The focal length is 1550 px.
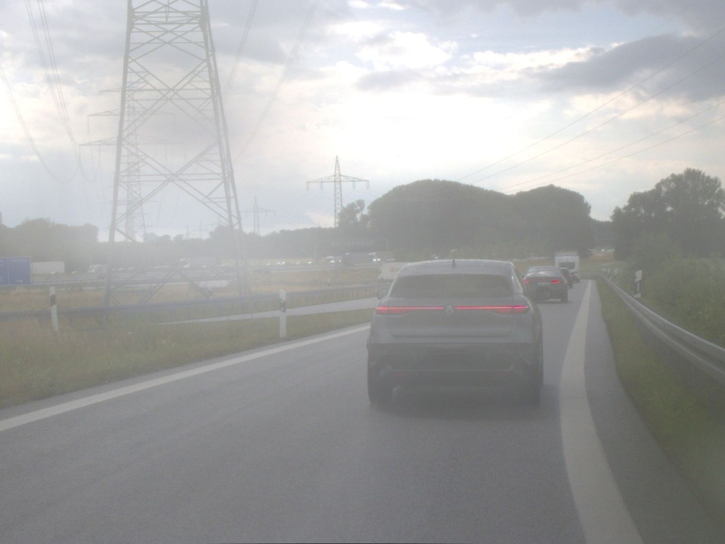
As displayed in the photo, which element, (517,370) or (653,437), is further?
(517,370)

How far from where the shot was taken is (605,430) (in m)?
13.9

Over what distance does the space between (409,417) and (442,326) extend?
3.00ft

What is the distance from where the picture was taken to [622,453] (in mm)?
12534

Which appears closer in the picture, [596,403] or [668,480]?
[668,480]

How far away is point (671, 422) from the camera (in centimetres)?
1418

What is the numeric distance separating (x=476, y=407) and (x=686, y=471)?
3732mm

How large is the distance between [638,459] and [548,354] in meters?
3.05

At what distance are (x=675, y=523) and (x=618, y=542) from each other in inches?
26.6

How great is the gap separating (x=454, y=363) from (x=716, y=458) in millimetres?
3927

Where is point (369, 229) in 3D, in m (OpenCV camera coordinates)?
(0.06, -0.41, 14.94)

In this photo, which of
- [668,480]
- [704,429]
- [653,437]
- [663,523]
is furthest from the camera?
[653,437]

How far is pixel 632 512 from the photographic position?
9.48m

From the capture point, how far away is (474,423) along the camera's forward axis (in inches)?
580

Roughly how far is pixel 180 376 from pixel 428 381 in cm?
622

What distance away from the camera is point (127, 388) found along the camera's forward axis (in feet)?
60.5

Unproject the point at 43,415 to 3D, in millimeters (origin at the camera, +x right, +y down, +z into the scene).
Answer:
(-3064, 1371, 14876)

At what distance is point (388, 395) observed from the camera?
1482 cm

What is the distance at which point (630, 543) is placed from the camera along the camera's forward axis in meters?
8.42

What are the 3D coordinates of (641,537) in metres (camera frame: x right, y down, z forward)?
(1.54, 1.45, 8.60)

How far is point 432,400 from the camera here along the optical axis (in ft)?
48.5

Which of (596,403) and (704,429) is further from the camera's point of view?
(596,403)

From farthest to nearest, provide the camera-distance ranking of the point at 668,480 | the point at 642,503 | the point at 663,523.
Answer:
the point at 668,480
the point at 642,503
the point at 663,523
